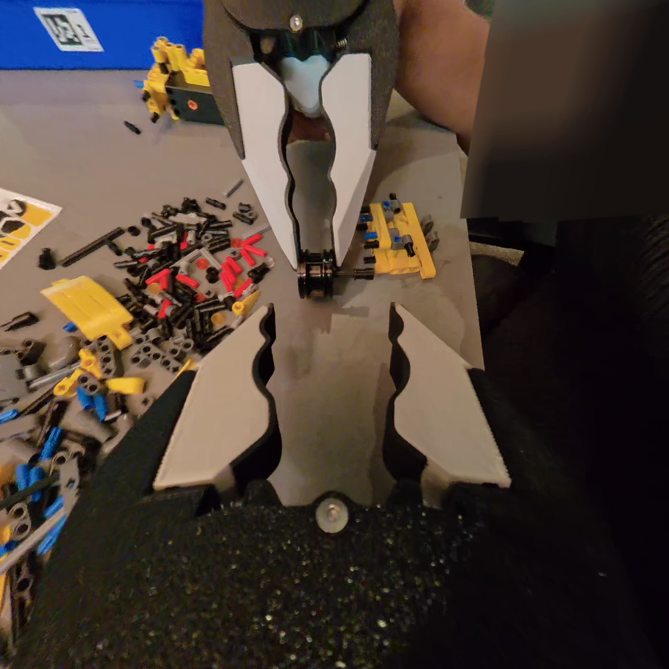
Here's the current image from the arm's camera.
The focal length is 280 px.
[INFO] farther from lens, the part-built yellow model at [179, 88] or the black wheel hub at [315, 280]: The part-built yellow model.
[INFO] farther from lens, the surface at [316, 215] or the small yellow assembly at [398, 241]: The surface at [316, 215].
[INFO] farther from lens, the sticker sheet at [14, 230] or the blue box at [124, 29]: The blue box.
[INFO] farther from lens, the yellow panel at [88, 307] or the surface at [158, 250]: The surface at [158, 250].
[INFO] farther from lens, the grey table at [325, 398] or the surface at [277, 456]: The grey table at [325, 398].
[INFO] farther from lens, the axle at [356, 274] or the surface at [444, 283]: The surface at [444, 283].
